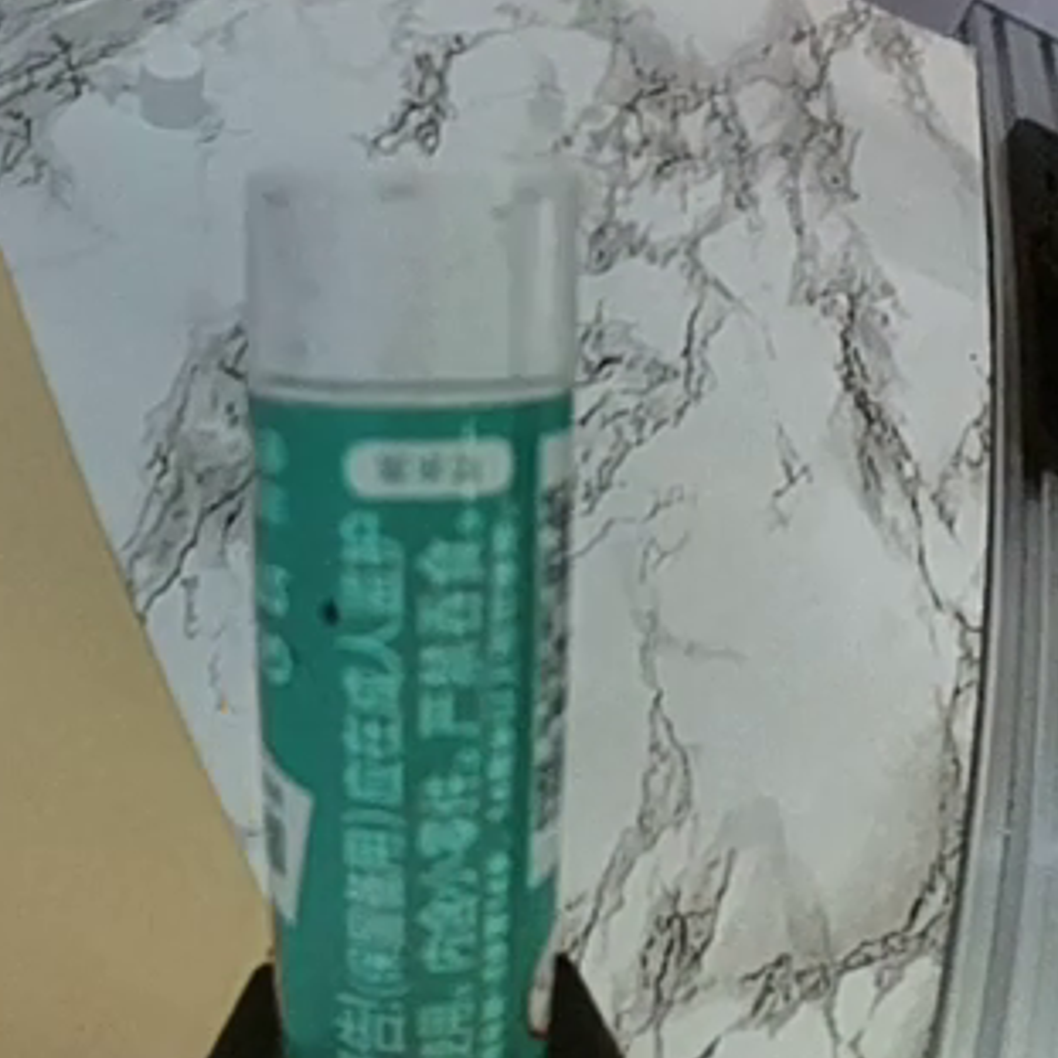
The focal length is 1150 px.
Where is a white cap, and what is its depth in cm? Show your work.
Position in the image: (413, 287)
Edge pixels: (250, 273), (573, 273)
Size in pixels = 573 - 250 = 323 px
Physical size: about 1.7 cm
Depth = focal length * physical size / size in pixels = 1150 * 1.7 / 323 = 6.1 cm
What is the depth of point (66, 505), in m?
0.26
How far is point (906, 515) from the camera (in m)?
0.30
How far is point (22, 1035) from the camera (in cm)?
19.1
